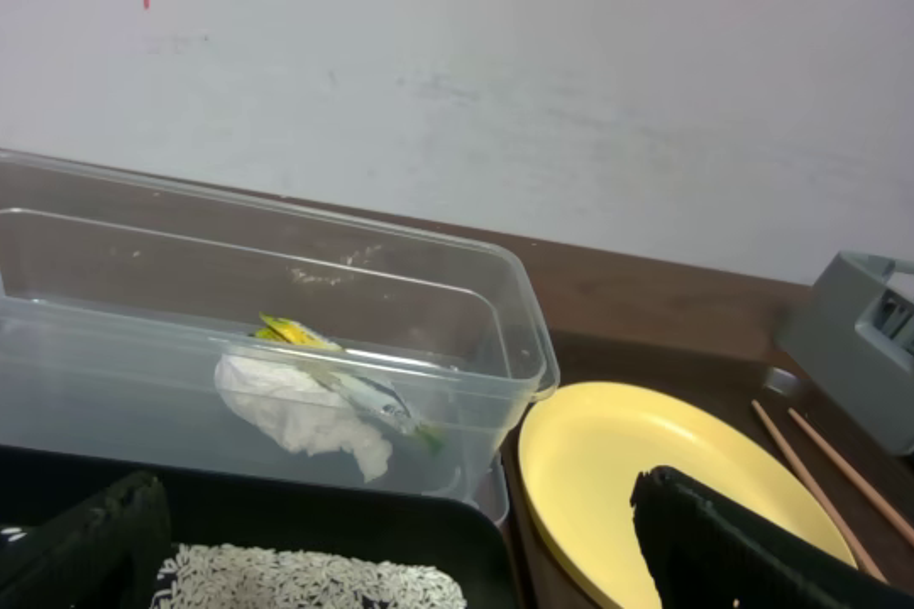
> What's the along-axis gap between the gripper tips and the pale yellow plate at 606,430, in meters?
About 0.222 meters
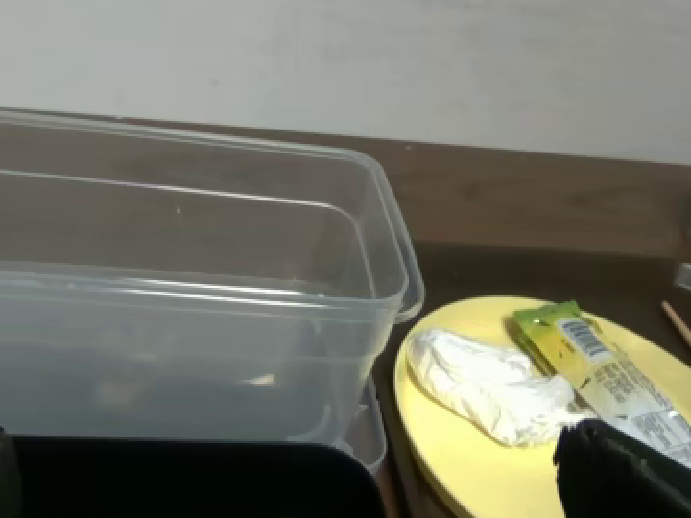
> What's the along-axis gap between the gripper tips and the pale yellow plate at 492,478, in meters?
About 0.139 meters
